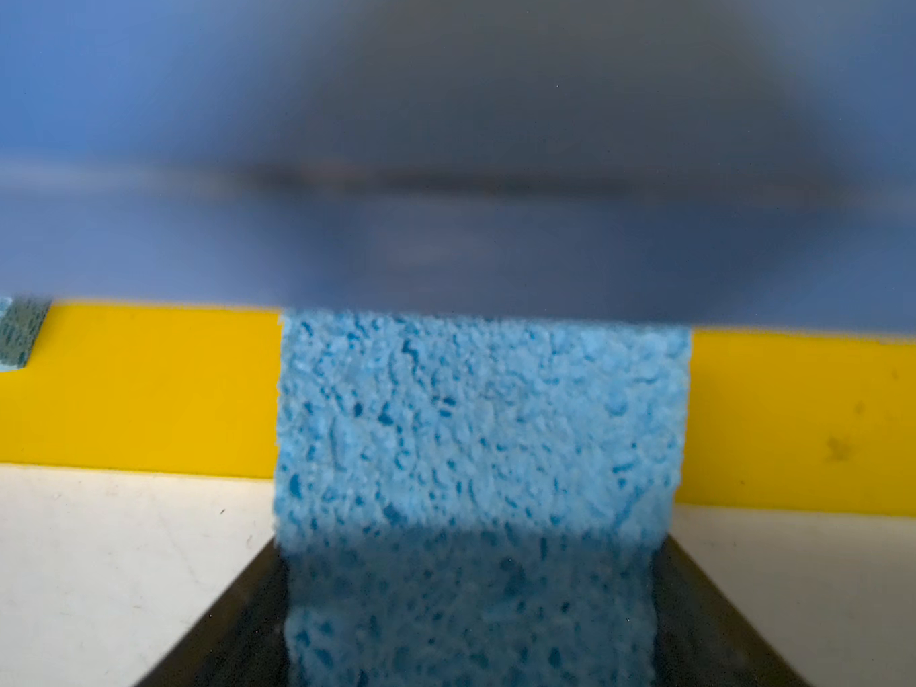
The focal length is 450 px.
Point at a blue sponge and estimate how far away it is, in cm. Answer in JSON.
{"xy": [484, 445], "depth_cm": 7.7}
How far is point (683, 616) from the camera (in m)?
0.07
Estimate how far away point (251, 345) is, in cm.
15.5
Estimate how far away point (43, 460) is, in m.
0.14
